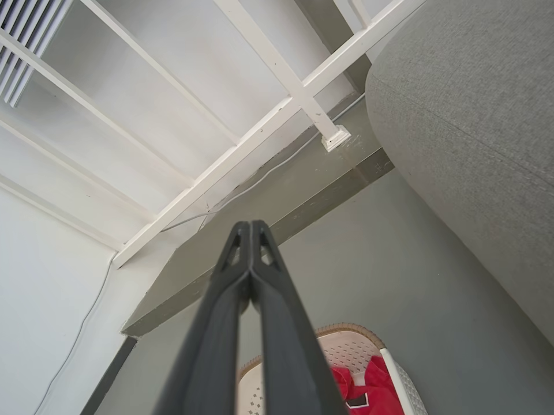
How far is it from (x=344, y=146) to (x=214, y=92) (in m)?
0.461

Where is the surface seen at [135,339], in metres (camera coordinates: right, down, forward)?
(-0.546, 0.515, 1.032)

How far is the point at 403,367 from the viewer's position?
45.9 centimetres

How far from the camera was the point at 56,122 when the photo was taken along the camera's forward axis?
84.1 centimetres

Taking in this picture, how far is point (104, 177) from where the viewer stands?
94.8cm

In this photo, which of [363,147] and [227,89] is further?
[227,89]

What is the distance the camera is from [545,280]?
8.38 inches

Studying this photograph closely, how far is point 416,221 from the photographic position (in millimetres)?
593

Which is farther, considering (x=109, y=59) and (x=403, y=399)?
(x=109, y=59)

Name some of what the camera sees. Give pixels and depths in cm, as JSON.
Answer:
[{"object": "basket", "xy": [353, 349], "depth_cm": 43.4}]

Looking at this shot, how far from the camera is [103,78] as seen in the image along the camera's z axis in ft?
2.713

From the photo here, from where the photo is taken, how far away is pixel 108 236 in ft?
2.971

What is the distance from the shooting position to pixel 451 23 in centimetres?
30.3

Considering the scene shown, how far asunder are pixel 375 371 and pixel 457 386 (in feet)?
0.344

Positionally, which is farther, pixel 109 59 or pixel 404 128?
pixel 109 59

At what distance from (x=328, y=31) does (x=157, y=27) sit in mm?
492

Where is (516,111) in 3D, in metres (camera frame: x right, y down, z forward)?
(0.169, -0.068, 0.216)

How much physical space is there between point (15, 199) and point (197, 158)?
1.961 feet
